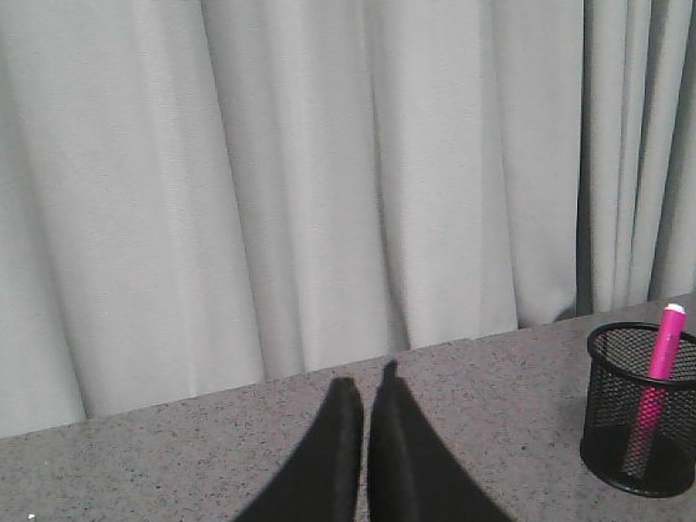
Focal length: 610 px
**what depth is the point at (695, 101) at
[centimeters]**
68.8 cm

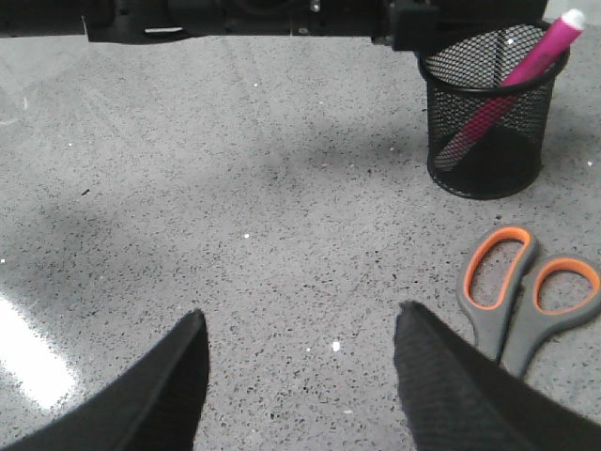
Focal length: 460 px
**what depth is the point at (38, 410) at
[centimeters]**
30.5 cm

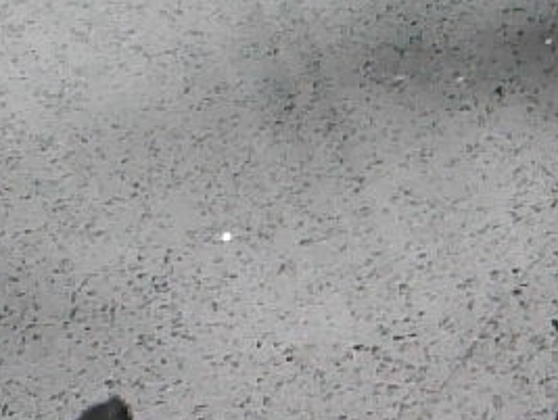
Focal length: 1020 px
**what depth is the point at (63, 320) at
[centimeters]**
36.5 cm

